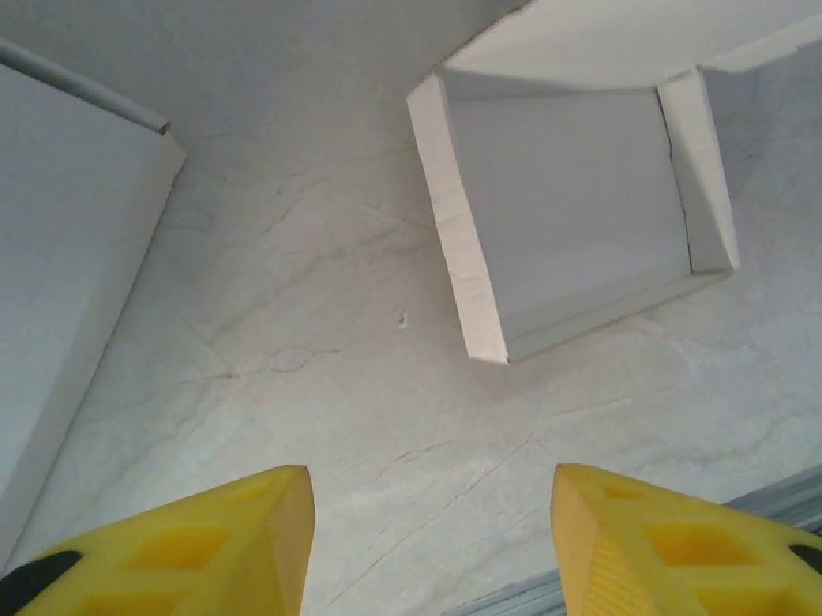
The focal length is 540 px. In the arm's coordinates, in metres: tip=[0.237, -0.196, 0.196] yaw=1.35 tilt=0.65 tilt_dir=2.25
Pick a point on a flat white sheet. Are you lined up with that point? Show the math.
Flat white sheet: at (55, 275)
Going straight down, the gripper lands at: (270, 380)
Gap right in the picture ≈ -0.081 m
Gap up in the picture ≈ 0.046 m
Picture right, in the arm's axes = (cos(yaw), sin(yaw)) = (cos(1.35), sin(1.35)) = (0.219, 0.976)
Picture up, in the arm's axes = (-sin(yaw), cos(yaw)) = (-0.976, 0.219)
Move = gap right * picture right + gap up * picture up = -0.081 * (0.219, 0.976) + 0.046 * (-0.976, 0.219) = (-0.063, -0.069) m
Goal = tip + move = (0.237, -0.196) + (-0.063, -0.069) = (0.174, -0.265) m
Length of the move = sqrt((-0.063)^2 + (-0.069)^2) = 0.093 m
Lined up (within 0.02 m)? 0.093 >= 0.02, so no
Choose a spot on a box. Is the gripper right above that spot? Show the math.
Box: at (566, 207)
Going straight down, the gripper lands at: (270, 380)
Gap right in the picture ≈ 0.159 m
Gap up in the picture ≈ 0.090 m
Picture right, in the arm's axes = (cos(yaw), sin(yaw)) = (cos(1.35), sin(1.35)) = (0.219, 0.976)
Picture up, in the arm's axes = (-sin(yaw), cos(yaw)) = (-0.976, 0.219)
Move = gap right * picture right + gap up * picture up = 0.159 * (0.219, 0.976) + 0.090 * (-0.976, 0.219) = (-0.053, 0.175) m
Goal = tip + move = (0.237, -0.196) + (-0.053, 0.175) = (0.184, -0.021) m
Length of the move = sqrt((-0.053)^2 + 0.175^2) = 0.183 m
Lined up (within 0.02 m)? 0.183 >= 0.02, so no
